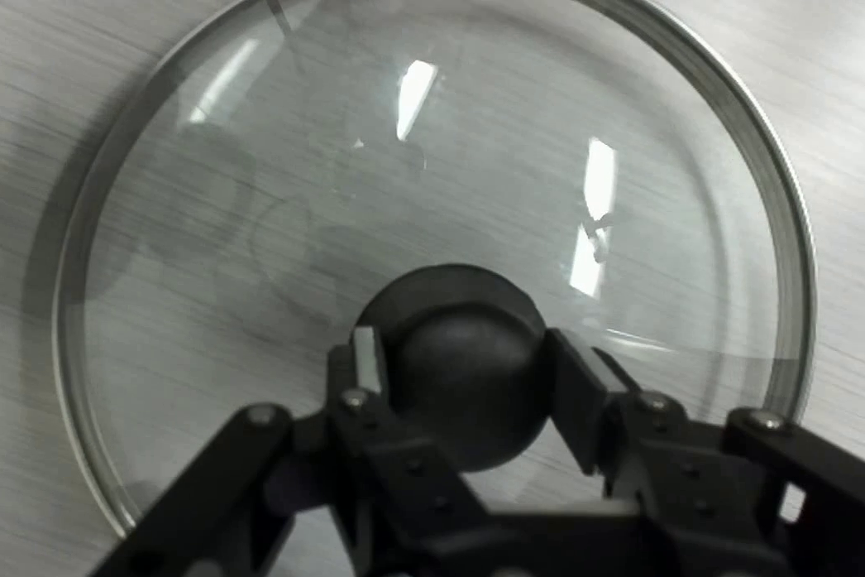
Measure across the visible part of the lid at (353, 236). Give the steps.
Real span ≈ 24.9 cm
Edges: (58, 287), (786, 163)
Span in the image = sqrt((786 - 58)^2 + (287 - 163)^2) = 738 px
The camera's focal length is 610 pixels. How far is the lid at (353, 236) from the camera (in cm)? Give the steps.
Distance from the camera = focal length * real span / span in the image = 610 * 24.9 / 738 = 20.6 cm
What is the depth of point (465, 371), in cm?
15.3
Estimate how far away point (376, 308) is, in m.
0.169
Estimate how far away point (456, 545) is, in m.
0.080
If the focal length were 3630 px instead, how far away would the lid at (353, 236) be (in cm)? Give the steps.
Distance from the camera = focal length * real span / span in the image = 3630 * 24.9 / 738 = 122.5 cm
